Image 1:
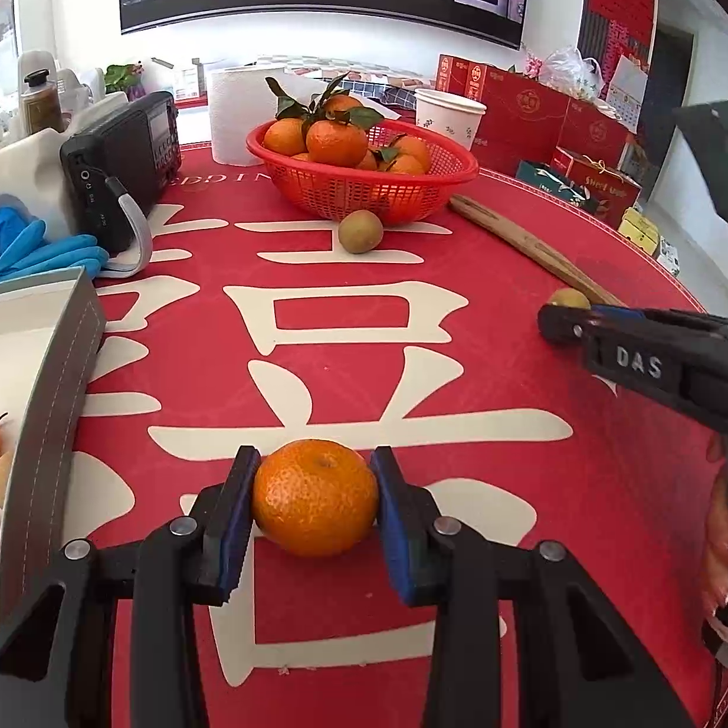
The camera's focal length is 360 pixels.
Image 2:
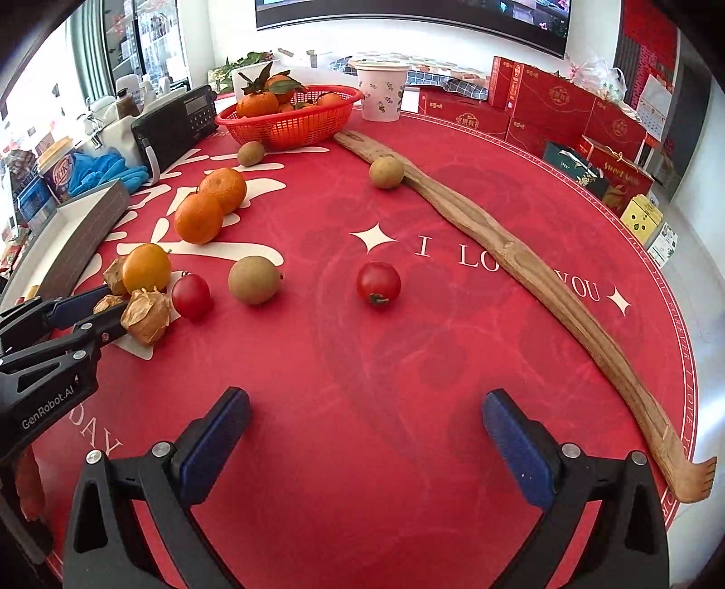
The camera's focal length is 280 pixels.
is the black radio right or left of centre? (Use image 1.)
left
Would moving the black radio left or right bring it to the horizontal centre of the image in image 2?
right
